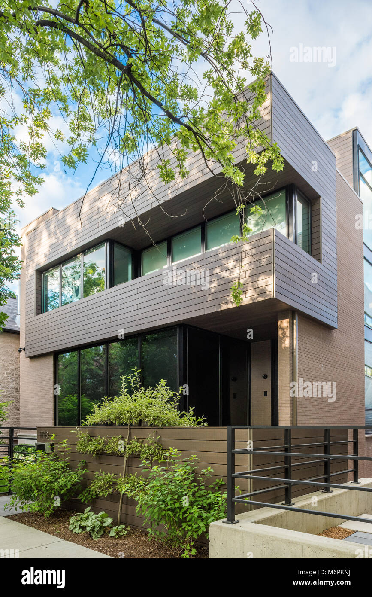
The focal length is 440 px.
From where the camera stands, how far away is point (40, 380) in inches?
567

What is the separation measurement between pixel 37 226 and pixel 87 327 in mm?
5094

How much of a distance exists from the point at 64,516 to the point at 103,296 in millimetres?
5793

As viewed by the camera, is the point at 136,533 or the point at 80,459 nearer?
the point at 136,533

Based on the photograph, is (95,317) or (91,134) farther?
(95,317)

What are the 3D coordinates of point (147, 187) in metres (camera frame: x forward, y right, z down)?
(10.52, -0.91, -2.61)

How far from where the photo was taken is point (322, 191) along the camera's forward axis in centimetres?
950

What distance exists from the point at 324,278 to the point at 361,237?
367cm

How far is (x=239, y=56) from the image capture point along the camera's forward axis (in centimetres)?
547

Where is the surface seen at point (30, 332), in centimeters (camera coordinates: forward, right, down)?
(1482, -518, 114)

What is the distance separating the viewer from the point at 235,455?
500 centimetres

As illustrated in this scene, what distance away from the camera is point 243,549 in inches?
162

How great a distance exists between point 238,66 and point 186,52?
0.67 metres

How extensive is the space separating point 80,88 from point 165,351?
5642 millimetres

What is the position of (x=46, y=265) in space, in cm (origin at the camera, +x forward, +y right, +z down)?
(1446, -452, -107)

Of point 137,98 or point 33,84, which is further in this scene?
point 33,84

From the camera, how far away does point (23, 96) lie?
21.6 ft

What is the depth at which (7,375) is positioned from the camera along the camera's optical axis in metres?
17.0

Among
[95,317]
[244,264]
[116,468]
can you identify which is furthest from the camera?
[95,317]

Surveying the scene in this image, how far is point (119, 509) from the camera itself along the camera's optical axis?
6.23 metres

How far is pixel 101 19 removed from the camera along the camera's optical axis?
432 cm

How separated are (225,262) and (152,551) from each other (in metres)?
5.11

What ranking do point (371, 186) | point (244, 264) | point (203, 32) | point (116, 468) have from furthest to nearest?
point (371, 186) > point (244, 264) > point (116, 468) > point (203, 32)
